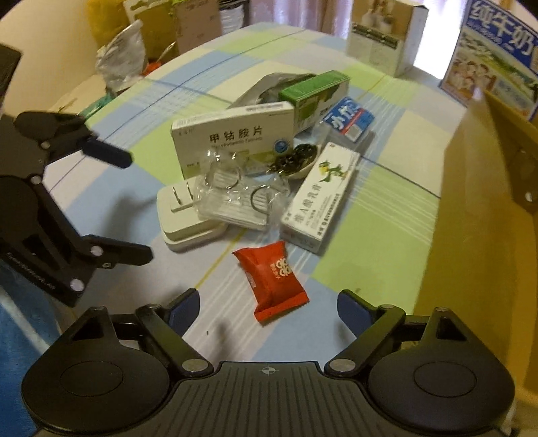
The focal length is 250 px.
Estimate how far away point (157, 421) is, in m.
0.04
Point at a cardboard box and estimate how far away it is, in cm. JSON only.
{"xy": [385, 34], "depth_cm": 34.4}
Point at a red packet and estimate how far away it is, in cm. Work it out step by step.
Position in the image: (277, 288)
Edge pixels: (256, 247), (283, 311)
Size in the image = √((283 - 256)² + (311 - 247)²) = 69 px
True size ≈ 5.5 cm
Distance = focal length × true size / size in the image = 250 × 5.5 / 69 = 19.9 cm
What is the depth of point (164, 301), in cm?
20.4
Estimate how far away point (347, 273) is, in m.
0.22
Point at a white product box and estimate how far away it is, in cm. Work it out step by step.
Position in the image: (307, 219)
Edge pixels: (300, 187), (339, 204)
Size in the image = √((339 - 300)² + (204 - 187)²) = 43 px
True size ≈ 3.9 cm
Distance = focal length × true size / size in the image = 250 × 3.9 / 43 = 22.7 cm
